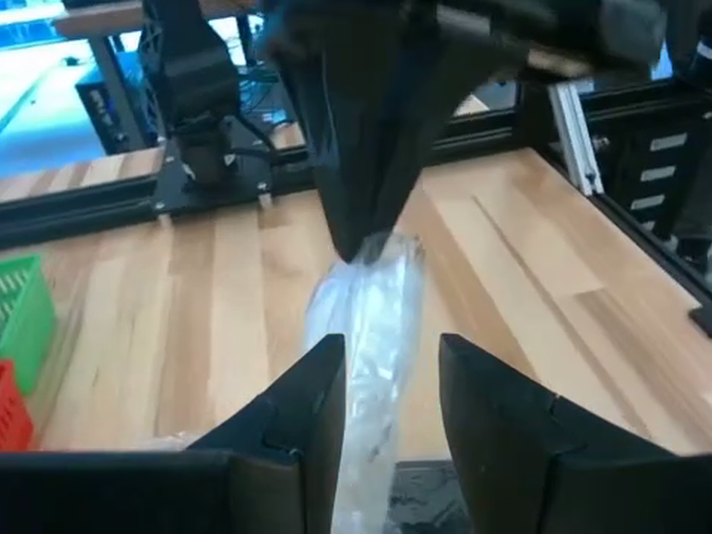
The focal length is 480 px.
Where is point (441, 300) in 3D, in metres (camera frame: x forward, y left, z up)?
(0.378, -0.067, -0.026)

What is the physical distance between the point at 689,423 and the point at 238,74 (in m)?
0.446

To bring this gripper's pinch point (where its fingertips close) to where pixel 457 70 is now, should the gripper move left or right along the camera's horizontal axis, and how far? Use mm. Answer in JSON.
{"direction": "right", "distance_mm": 20}

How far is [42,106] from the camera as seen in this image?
10.731ft

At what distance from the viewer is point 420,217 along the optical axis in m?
0.465

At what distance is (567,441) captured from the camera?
61mm

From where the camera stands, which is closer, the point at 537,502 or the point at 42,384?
the point at 537,502

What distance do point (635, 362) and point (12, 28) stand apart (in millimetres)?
4586

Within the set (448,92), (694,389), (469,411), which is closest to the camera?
(469,411)

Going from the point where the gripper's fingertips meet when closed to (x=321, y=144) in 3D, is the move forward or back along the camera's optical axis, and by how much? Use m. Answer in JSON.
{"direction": "forward", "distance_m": 0.045}

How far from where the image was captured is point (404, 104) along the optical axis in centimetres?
14.3

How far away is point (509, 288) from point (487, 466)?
31.9 centimetres

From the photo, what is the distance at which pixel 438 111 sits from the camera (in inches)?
5.78

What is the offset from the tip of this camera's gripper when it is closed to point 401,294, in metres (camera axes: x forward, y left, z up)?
(0.042, -0.004, 0.012)

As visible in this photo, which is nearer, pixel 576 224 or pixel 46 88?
pixel 576 224

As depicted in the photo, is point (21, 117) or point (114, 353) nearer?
point (114, 353)

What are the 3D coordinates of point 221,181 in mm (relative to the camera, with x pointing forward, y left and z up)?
(509, 142, 90)

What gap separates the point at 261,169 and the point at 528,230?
0.923 feet

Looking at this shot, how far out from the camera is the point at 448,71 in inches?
5.48

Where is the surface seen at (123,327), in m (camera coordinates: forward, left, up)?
(0.393, 0.191, -0.049)

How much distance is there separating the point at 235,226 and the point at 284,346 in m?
0.178

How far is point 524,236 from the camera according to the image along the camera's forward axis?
42.6 cm

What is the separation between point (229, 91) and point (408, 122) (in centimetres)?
35.8

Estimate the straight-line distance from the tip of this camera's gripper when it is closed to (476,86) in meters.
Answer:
0.087

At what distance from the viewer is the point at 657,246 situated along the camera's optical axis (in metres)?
0.396

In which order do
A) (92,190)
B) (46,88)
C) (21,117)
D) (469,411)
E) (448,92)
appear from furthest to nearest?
1. (46,88)
2. (21,117)
3. (92,190)
4. (448,92)
5. (469,411)

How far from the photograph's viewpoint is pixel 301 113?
0.529ft
